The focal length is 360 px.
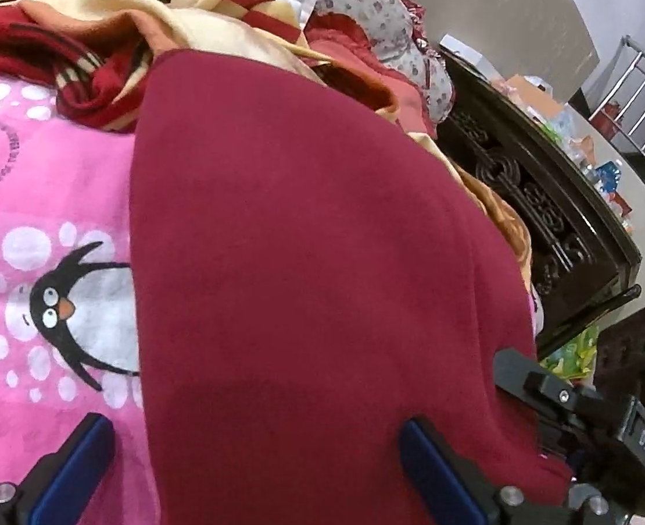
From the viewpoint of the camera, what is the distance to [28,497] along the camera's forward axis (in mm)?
45

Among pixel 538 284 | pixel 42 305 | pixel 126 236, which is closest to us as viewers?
pixel 42 305

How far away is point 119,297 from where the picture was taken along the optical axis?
10.9cm

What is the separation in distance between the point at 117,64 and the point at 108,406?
0.171m

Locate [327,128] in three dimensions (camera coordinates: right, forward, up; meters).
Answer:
(0.003, 0.120, 0.047)

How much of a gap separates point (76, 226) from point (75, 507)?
0.095 m

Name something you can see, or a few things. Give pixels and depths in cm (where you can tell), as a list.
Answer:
- folded small garment (316,339)
- dark carved wooden cabinet (537,210): 92.4 cm

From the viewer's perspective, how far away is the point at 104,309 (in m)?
0.107

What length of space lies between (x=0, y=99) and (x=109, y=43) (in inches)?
2.72

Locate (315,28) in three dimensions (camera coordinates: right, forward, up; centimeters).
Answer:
(1.3, 67.1, 52.0)

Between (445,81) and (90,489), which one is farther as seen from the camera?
(445,81)

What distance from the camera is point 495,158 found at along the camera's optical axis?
3.408 ft

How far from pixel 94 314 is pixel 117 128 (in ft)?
0.315

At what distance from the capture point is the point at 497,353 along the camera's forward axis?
140 mm

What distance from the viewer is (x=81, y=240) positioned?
0.104 metres

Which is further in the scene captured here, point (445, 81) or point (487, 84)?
point (487, 84)

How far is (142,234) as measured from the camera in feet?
0.358

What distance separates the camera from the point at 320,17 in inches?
25.97
